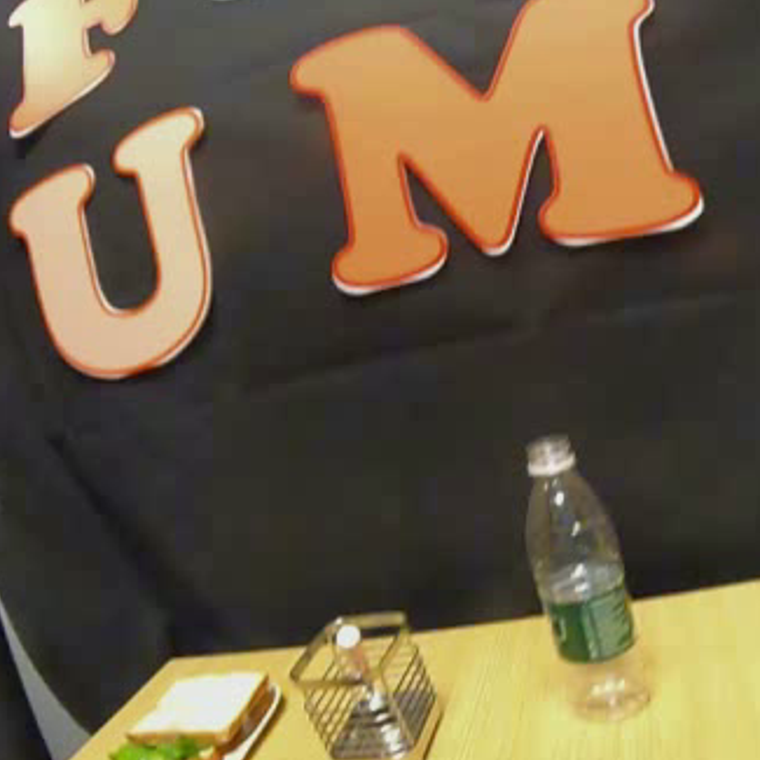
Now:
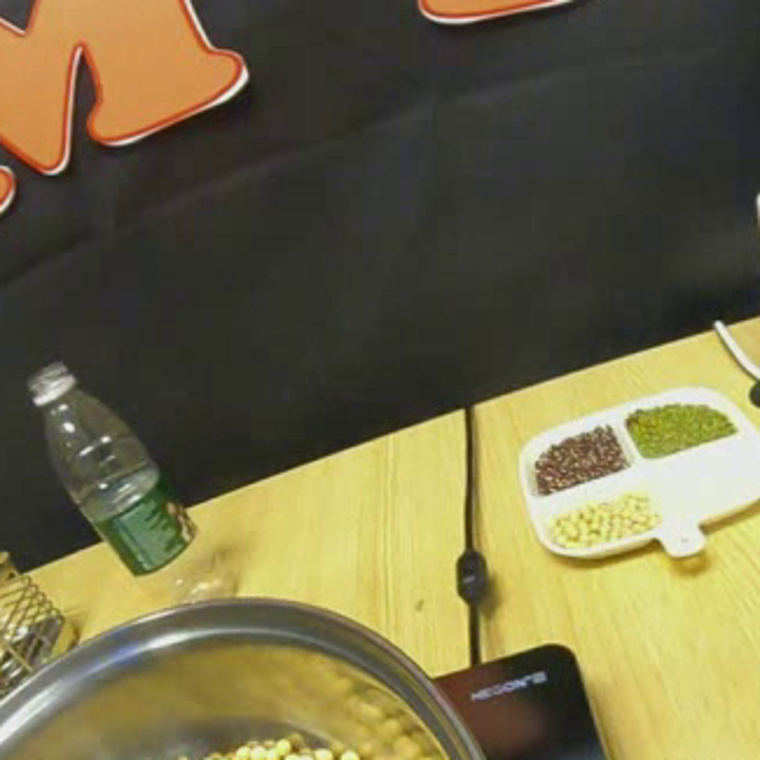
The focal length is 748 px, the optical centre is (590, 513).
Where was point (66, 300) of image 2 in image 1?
[461, 386]
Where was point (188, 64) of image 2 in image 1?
[648, 180]
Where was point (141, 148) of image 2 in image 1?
[588, 252]
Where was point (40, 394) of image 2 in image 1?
[538, 463]
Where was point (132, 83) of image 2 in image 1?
[591, 183]
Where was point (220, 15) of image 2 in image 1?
[682, 138]
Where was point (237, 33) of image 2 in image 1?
[695, 162]
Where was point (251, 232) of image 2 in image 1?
[680, 363]
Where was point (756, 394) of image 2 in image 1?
out of view
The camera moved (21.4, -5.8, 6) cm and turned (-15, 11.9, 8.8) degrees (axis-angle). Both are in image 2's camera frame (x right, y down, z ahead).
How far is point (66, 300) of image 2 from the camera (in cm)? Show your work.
In image 1: (461, 386)
Lens distortion: too large to triangulate
Depth by eye ≈ 57.0 cm
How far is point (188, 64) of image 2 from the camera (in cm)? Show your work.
In image 1: (648, 180)
Lens distortion: too large to triangulate
Depth by eye ≈ 47.1 cm
